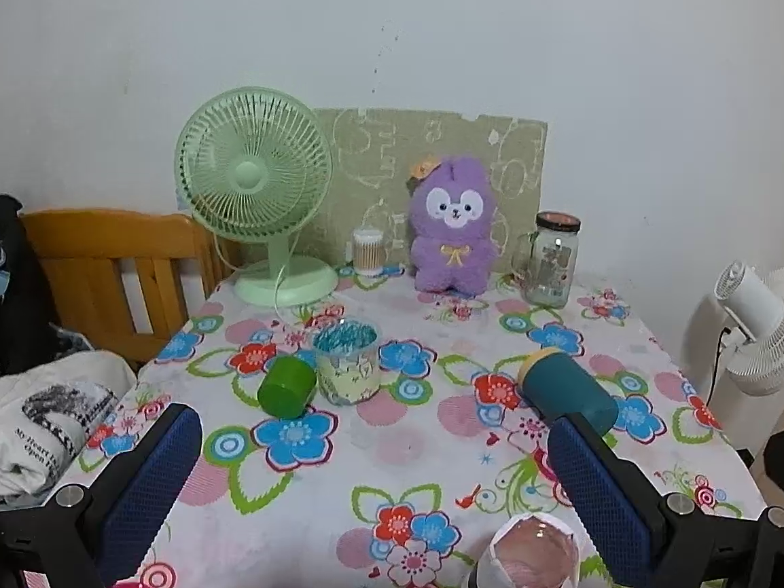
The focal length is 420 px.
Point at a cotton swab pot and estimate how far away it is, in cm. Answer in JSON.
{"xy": [369, 250], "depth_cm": 71.7}
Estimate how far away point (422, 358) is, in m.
0.510
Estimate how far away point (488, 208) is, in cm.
65.0
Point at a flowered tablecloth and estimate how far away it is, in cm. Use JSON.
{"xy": [299, 493], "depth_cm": 32.5}
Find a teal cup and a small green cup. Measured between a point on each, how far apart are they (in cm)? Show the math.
Teal cup: at (567, 388), depth: about 37.1 cm
Small green cup: at (287, 387), depth: about 39.0 cm
Offset in the image plane: about 27.3 cm
Depth offset = 39.0 - 37.1 = 1.9 cm
Straight-line distance = sqrt(offset in the image plane^2 + depth offset^2) = sqrt(27.3^2 + 1.9^2) = 27.4 cm
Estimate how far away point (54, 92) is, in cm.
65.1
